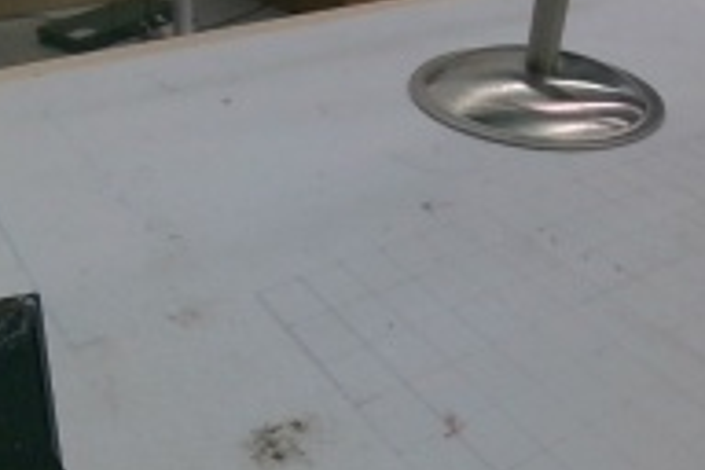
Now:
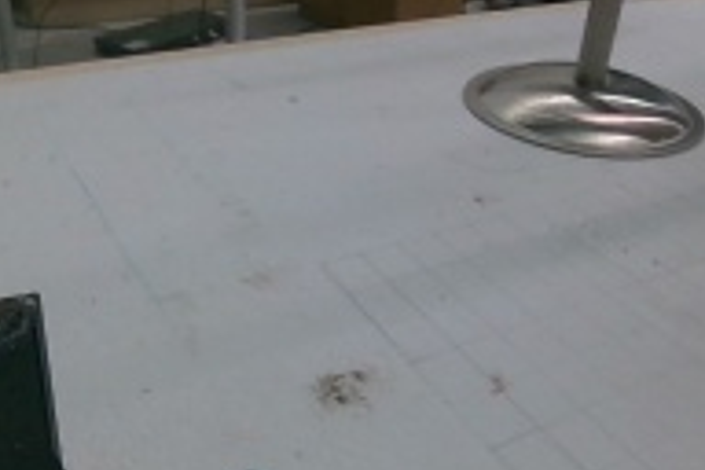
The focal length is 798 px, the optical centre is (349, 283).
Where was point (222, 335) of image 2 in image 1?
[145, 386]
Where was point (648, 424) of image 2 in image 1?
[617, 462]
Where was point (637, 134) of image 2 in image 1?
[593, 121]
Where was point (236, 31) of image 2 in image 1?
[183, 15]
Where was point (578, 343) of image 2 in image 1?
[538, 369]
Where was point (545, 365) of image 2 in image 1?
[503, 399]
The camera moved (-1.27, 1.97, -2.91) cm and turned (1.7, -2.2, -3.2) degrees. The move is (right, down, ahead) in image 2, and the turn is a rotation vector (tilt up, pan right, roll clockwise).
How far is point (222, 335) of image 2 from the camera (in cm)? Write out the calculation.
Match in image 1: (145, 386)
Lens distortion: small
Corrected for the turn = (145, 386) rotated by (-1.7, 2.2, 3.2) degrees = (171, 398)
Parallax in y = 398 − 335 = 63 px
Pixels from centre = 398 − 283 = 115 px
Depth = (focal length × move down − pixels from centre × move ahead) ÷ parallax = (798 × 1.97 − 115 × (-2.91)) ÷ 63 = (1572.06 − (-334.65)) ÷ 63 = 1906.71 ÷ 63 = 30.3 cm
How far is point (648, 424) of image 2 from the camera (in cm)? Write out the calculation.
Match in image 1: (617, 462)
Lens distortion: small
Corrected for the turn = (617, 462) rotated by (-1.7, 2.2, 3.2) degrees = (642, 506)
Parallax in y = 506 − 424 = 82 px
Pixels from centre = 506 − 283 = 223 px
Depth = (focal length × move down − pixels from centre × move ahead) ÷ parallax = (798 × 1.97 − 223 × (-2.91)) ÷ 82 = (1572.06 − (-648.93)) ÷ 82 = 2220.99 ÷ 82 = 27.1 cm
